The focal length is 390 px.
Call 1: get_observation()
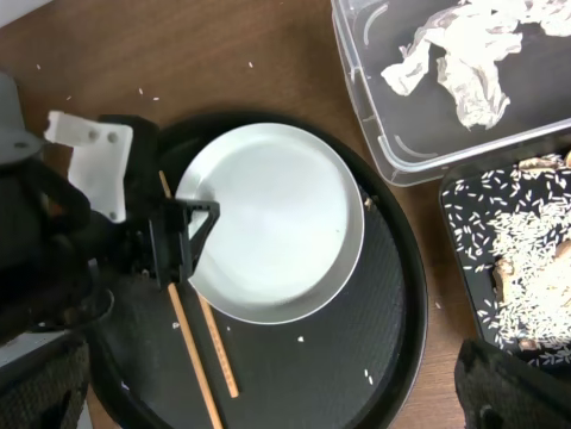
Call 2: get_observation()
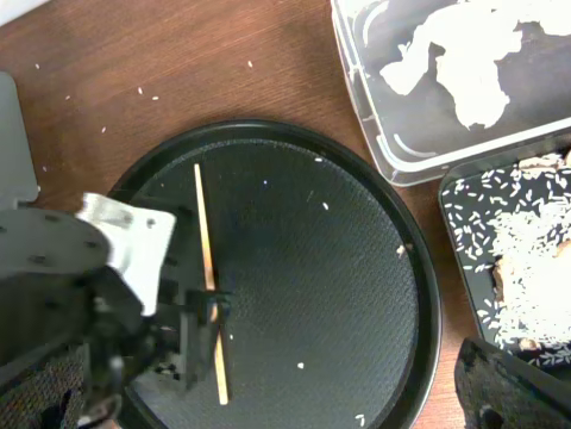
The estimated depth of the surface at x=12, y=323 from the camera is 13.6 centimetres.
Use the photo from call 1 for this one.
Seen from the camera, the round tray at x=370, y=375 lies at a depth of 35.1 centimetres.
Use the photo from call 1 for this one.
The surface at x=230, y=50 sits 40.2 centimetres from the camera.
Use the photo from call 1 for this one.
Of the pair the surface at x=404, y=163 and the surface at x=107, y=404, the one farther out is the surface at x=107, y=404.
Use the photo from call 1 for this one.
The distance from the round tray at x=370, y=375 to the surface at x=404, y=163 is 19.3 centimetres.
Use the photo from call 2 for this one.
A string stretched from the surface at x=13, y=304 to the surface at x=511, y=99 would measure 37.1 centimetres.
